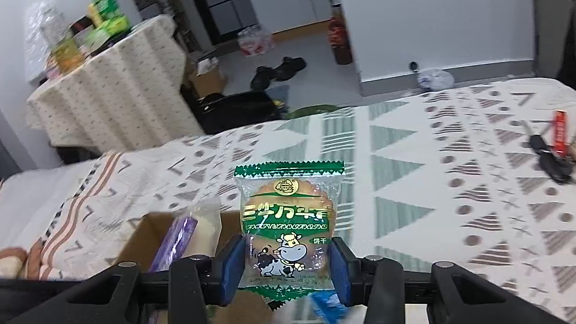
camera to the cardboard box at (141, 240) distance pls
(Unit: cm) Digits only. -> 36.0
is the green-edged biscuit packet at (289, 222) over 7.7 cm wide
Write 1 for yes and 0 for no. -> 0
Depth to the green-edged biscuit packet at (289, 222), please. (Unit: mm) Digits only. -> 143
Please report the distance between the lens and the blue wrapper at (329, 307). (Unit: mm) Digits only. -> 289
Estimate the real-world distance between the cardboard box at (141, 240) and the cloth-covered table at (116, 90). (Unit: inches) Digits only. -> 26.1
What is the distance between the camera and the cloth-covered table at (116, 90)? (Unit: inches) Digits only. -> 33.4
